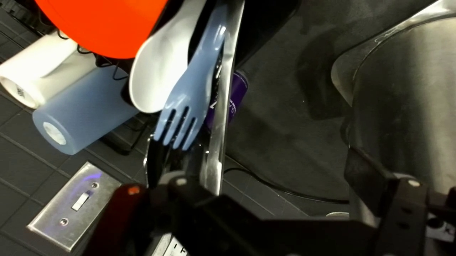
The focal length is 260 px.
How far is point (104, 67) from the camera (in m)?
0.381
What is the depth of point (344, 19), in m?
0.264
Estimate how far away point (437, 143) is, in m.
0.166
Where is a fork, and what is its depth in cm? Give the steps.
Location: (194, 85)
Edges: (168, 144), (224, 33)
Apparent size = sqrt((224 - 168)**2 + (144 - 33)**2) = 124 px
True size ~ 8.3 cm
Distance from the camera = focal length * true size / apparent size = 260 * 8.3 / 124 = 17.4 cm
